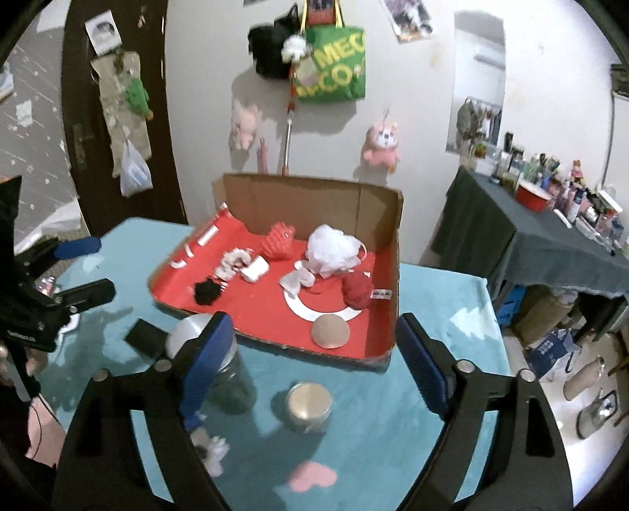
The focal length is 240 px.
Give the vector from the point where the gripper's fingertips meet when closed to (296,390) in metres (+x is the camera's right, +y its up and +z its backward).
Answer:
(-0.015, -0.084, -0.055)

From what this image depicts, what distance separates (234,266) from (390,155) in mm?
945

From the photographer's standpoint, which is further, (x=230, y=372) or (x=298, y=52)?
(x=298, y=52)

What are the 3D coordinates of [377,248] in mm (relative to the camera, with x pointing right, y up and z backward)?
(126, 5, -458)

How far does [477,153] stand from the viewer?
3.024 feet

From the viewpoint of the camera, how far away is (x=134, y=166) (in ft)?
3.34

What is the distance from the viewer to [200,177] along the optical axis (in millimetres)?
1507

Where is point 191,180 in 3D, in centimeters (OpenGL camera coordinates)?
(-86.8, 50.6, -154.1)

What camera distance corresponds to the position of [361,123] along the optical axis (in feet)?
3.52

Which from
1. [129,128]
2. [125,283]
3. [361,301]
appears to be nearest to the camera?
[361,301]

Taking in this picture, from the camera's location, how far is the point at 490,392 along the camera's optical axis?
0.05 m

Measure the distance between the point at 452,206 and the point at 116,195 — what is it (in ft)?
6.09

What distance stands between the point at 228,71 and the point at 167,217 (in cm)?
108.5

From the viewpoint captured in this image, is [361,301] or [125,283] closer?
[361,301]

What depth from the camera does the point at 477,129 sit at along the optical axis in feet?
2.93

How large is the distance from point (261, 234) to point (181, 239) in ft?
0.65

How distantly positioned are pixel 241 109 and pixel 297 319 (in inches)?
49.60

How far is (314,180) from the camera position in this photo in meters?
0.42

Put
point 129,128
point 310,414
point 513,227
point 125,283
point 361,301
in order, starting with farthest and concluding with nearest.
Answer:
point 129,128, point 513,227, point 125,283, point 361,301, point 310,414

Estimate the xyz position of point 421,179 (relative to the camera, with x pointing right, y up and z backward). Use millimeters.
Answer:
(570, 373, -1146)

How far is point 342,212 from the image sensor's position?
437mm

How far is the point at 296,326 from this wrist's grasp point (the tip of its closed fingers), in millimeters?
210

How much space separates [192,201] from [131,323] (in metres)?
1.55

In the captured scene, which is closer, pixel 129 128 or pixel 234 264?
pixel 234 264

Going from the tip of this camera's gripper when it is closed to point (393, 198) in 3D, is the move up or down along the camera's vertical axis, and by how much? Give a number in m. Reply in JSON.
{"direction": "up", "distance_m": 0.126}

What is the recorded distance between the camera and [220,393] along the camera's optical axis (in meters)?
0.18

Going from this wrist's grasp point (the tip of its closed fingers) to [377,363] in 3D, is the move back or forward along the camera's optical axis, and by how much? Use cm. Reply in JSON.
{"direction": "forward", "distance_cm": 11.0}
